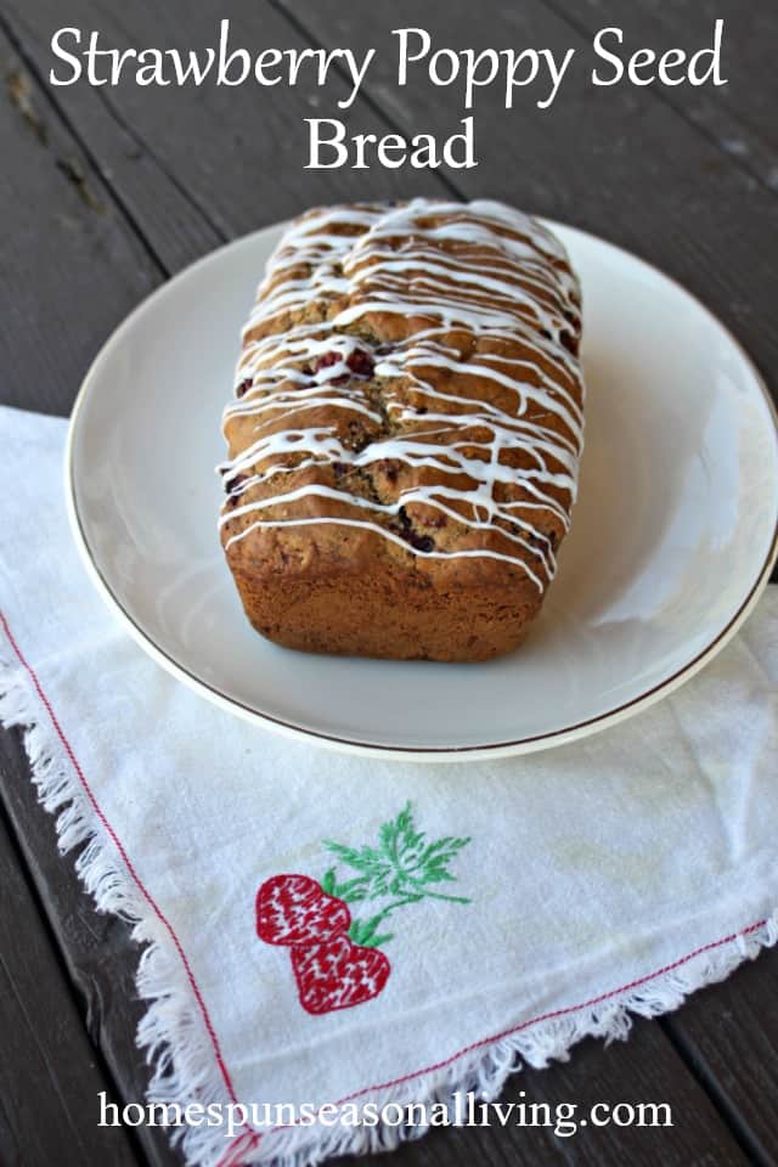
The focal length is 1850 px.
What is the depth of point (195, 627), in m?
0.62
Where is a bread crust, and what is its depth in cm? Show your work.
Location: (404, 433)
Opposite edges: (367, 652), (444, 203)
Size in the image = sqrt((444 - 367)^2 + (652 - 203)^2) = 456 px
Actual size ≈ 15.0 cm
Depth = focal length * actual size / size in the image = 1850 * 15.0 / 456 = 60.9 cm
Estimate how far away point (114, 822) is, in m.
0.59
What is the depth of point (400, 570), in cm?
59.2
